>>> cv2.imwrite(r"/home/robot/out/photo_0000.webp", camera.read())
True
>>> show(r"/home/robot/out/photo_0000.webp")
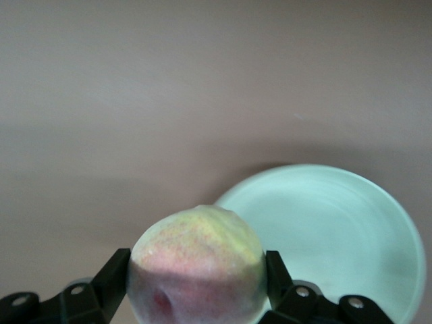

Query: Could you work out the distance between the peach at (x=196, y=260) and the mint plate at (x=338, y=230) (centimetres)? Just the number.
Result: 20
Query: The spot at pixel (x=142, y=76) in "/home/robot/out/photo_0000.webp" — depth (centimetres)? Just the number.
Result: 26
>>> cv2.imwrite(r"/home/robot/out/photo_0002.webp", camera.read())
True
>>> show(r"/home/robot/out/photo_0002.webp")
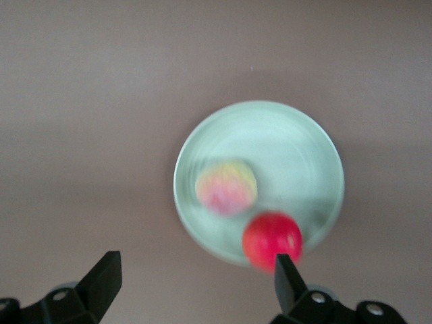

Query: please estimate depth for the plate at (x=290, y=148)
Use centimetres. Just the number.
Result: 36
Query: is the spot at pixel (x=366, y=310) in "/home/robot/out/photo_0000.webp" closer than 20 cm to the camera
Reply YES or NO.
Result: YES.
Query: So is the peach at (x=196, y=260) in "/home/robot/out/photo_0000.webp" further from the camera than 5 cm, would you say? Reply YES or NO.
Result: YES.
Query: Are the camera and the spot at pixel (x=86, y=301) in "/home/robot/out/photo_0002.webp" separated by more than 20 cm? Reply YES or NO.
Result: NO.
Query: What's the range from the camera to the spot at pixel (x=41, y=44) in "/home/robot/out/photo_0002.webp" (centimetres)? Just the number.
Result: 36
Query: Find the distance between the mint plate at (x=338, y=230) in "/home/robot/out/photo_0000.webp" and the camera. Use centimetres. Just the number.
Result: 27
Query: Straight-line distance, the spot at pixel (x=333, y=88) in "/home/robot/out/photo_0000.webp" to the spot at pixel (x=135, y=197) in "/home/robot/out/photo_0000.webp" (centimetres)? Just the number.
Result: 23
